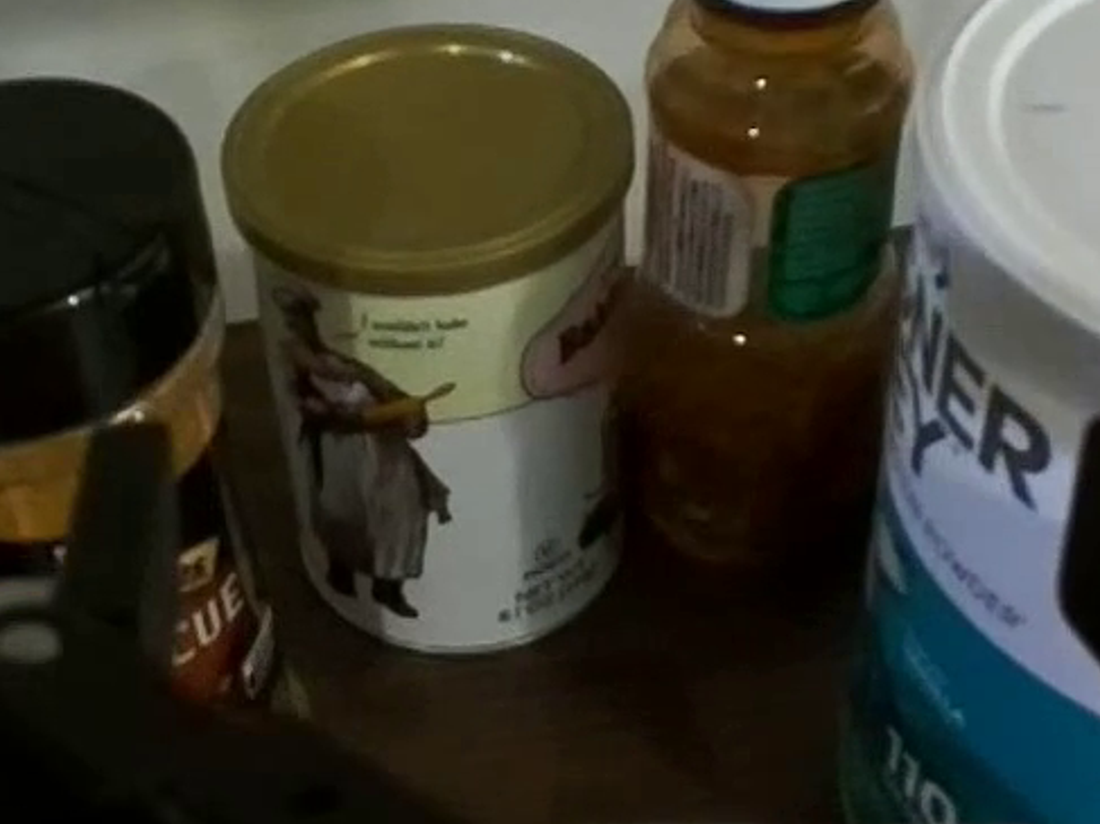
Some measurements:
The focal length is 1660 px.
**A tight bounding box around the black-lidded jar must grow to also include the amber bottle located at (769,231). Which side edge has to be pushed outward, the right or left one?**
Right

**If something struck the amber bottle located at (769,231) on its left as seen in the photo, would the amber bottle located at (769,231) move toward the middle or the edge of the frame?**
The edge

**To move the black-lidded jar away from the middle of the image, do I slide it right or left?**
Left

